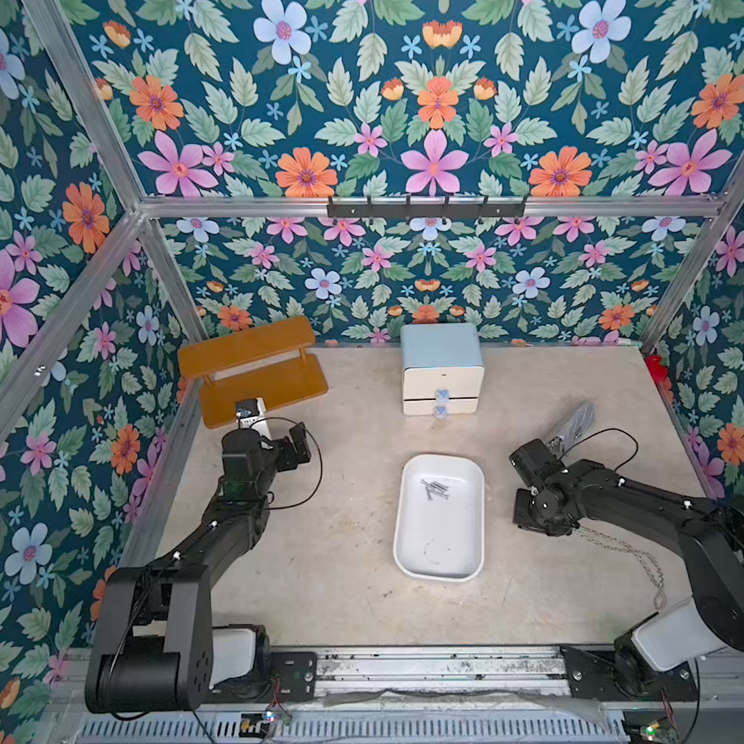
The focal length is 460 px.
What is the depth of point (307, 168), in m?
0.905
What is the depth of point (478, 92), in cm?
80.0
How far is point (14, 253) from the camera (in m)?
0.679
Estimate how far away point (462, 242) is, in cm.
103.7
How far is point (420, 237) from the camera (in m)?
1.030
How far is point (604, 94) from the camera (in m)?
0.806
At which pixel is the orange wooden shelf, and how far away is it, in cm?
(303, 378), 116.1 cm
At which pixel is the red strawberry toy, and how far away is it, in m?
(658, 371), 1.182 m
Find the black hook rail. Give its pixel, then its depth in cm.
(369, 209), 93.3 cm
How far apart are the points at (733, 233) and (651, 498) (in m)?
0.712
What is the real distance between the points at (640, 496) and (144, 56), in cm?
99.8
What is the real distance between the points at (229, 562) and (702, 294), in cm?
109.7
